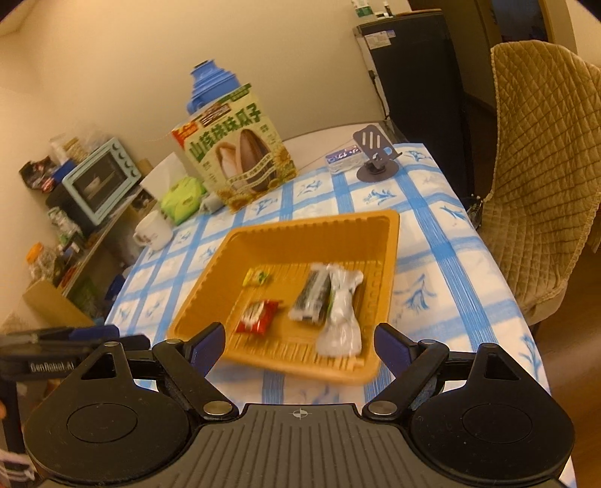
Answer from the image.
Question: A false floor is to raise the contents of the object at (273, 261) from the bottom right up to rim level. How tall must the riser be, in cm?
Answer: 6.4

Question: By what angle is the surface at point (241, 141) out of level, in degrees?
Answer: 90

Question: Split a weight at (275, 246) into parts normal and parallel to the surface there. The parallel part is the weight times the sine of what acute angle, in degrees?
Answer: 75

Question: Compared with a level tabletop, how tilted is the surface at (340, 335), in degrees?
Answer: 8

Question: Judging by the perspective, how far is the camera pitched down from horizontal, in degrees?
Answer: 36

